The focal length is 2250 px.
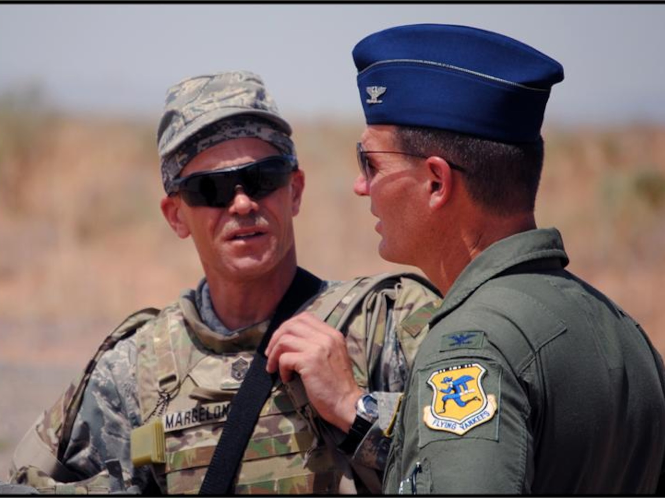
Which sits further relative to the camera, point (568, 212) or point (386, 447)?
point (568, 212)

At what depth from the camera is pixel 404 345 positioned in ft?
22.8

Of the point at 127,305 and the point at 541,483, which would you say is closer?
the point at 541,483

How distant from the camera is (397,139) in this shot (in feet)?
17.5

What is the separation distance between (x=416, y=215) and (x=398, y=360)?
6.07ft

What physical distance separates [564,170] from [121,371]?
38943 mm

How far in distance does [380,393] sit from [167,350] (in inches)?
51.0

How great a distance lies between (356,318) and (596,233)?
101 feet

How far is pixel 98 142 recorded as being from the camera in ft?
175

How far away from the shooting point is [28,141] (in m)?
52.8

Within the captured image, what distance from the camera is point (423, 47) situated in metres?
5.43

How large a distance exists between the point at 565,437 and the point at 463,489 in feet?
1.42

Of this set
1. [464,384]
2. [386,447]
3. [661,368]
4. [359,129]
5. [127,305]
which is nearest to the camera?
[464,384]

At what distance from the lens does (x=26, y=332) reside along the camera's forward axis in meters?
30.6

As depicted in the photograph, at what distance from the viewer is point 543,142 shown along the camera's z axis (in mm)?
5393

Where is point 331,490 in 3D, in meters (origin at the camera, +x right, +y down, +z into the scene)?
(0.00, 0.75, 6.97)

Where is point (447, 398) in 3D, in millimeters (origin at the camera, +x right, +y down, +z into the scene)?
(223, 291, 4375)

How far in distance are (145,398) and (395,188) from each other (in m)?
2.27

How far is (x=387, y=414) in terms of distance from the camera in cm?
630

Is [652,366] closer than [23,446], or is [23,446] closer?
[652,366]

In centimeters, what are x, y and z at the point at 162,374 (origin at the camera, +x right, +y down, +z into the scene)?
(-56, 41, 738)

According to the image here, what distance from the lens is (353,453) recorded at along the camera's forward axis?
6574mm

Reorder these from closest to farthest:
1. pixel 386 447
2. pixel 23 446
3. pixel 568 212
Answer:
1. pixel 386 447
2. pixel 23 446
3. pixel 568 212
